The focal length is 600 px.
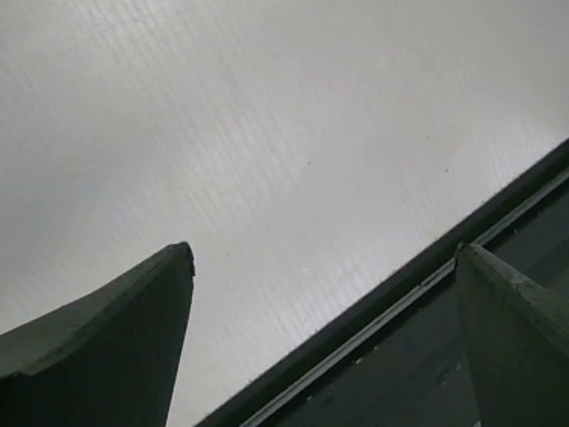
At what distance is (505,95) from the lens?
389 millimetres

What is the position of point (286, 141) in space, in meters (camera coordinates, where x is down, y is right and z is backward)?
(-0.040, 0.001, -0.330)

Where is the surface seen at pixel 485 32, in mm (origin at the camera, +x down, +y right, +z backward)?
(-115, 128, -367)

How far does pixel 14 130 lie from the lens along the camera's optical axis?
0.27m

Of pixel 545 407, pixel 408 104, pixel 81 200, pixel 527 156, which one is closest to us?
pixel 545 407

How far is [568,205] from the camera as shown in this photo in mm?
445

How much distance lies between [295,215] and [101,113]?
0.12 m

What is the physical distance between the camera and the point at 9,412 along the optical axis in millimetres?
68

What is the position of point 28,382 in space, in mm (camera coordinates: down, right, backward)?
(20, -30, -73)

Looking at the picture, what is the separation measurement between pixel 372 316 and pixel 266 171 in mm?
131

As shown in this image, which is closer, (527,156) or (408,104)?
(408,104)

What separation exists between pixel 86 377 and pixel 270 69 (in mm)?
248

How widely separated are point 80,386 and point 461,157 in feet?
1.12

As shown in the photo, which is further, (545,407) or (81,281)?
(81,281)

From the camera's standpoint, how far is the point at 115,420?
0.324ft

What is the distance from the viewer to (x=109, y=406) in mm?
96

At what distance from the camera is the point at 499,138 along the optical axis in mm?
399

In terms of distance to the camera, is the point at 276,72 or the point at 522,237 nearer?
the point at 276,72

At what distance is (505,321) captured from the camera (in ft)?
0.34

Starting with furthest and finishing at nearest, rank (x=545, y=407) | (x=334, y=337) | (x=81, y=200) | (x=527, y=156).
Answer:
(x=527, y=156) > (x=334, y=337) > (x=81, y=200) > (x=545, y=407)

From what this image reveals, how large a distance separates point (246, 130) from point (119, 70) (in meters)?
0.07

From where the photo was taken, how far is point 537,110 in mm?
406

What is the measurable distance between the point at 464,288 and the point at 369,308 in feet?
0.85
